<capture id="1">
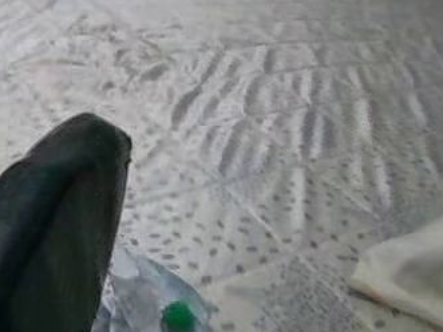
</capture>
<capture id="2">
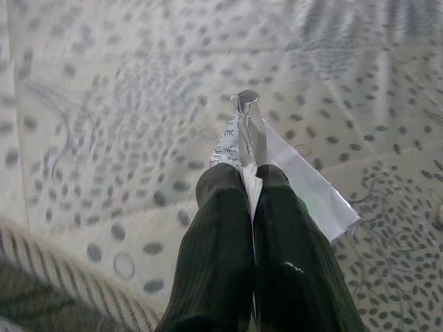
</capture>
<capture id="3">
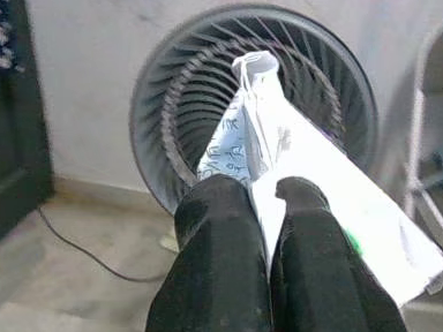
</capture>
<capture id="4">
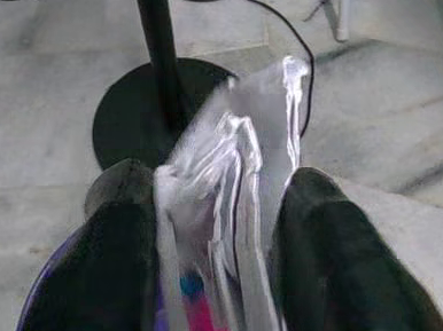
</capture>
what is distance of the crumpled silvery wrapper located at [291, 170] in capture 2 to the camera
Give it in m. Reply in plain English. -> The camera is 0.138 metres from the crumpled silvery wrapper located at [291, 170] in capture 2.
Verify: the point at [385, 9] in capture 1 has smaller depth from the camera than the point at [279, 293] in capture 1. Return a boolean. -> False
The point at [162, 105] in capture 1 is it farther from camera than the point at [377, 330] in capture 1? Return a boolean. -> True
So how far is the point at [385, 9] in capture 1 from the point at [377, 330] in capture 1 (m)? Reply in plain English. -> 0.859 metres
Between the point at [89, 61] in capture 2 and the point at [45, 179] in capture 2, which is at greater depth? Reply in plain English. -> It would be the point at [89, 61] in capture 2.
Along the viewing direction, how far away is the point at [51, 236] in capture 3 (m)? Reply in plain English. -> Roughly 1.300 metres from the viewpoint.
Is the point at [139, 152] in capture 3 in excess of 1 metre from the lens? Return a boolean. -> False
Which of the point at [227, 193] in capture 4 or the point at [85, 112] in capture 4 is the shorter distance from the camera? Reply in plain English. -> The point at [227, 193] in capture 4 is closer.
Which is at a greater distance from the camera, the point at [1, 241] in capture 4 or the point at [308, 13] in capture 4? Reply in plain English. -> The point at [308, 13] in capture 4 is the farther one.
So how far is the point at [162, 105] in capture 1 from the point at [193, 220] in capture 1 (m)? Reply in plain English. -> Roughly 0.200 metres in a straight line.
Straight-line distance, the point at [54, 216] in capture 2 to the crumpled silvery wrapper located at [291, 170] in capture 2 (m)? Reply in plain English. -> I'd say 0.109 metres.
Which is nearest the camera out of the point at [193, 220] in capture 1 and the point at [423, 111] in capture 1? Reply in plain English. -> It's the point at [193, 220] in capture 1.
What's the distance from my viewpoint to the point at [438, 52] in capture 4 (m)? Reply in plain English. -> About 0.854 metres.
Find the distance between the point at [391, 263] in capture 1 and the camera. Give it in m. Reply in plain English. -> I'd estimate 0.385 metres.
